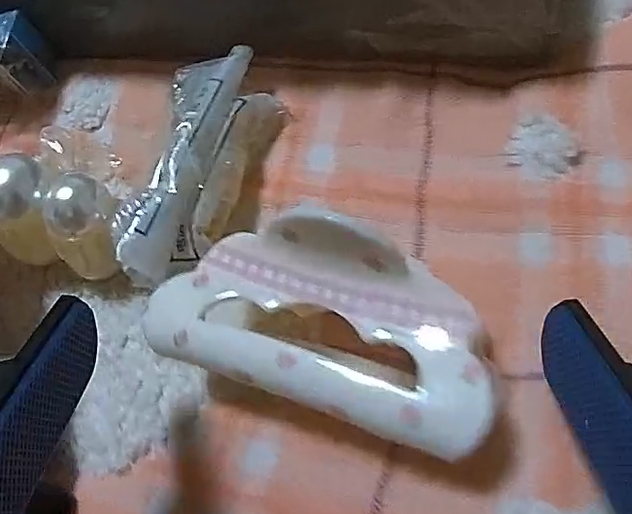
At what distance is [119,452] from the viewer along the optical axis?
140 mm

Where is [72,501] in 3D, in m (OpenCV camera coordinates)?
(-0.062, 0.066, 0.136)

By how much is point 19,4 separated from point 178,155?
95 millimetres

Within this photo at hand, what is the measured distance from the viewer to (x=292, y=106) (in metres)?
0.169

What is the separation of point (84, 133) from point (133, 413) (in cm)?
9.6

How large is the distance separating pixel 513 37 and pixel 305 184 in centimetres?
6.8

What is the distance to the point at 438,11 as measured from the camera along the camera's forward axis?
5.54 inches

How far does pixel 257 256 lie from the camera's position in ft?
0.406

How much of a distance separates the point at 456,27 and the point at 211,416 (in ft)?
0.381

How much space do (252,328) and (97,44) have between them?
0.126 meters

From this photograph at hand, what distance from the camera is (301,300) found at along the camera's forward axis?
0.392 ft

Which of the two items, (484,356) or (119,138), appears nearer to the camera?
(484,356)

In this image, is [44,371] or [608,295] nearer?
[44,371]

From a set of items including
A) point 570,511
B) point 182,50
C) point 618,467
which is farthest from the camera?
point 182,50

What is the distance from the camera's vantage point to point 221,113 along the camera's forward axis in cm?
15.6

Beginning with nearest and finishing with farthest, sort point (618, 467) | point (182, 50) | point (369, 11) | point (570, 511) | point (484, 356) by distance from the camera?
1. point (618, 467)
2. point (570, 511)
3. point (484, 356)
4. point (369, 11)
5. point (182, 50)

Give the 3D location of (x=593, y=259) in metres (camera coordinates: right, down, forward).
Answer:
(0.063, 0.003, 0.125)

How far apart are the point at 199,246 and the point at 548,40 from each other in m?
0.106

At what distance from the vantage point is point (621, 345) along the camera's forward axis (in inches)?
4.54

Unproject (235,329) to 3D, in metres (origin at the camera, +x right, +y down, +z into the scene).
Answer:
(-0.016, 0.015, 0.120)

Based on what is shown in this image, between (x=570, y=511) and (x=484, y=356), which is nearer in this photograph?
(x=570, y=511)

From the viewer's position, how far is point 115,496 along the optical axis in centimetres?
13.5

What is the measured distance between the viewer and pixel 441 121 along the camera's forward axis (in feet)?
0.501
